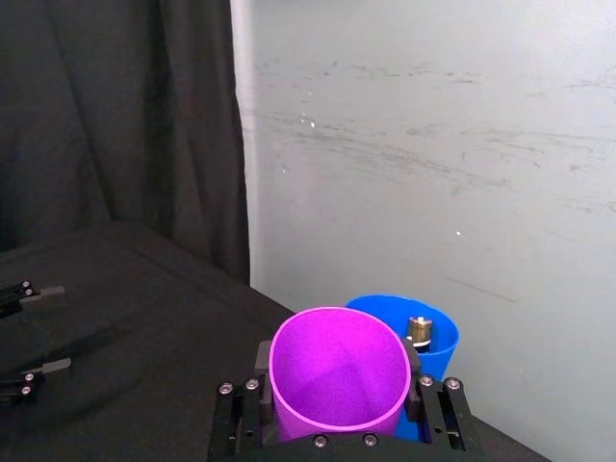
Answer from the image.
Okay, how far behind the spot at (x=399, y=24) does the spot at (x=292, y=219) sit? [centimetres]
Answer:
31.9 centimeters
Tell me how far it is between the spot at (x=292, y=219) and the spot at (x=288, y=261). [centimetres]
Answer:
12.1 centimeters
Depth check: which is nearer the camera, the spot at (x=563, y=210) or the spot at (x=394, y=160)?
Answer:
The spot at (x=563, y=210)
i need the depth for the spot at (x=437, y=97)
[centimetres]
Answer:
57.9 centimeters
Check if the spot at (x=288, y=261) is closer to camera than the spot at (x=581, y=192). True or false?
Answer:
False
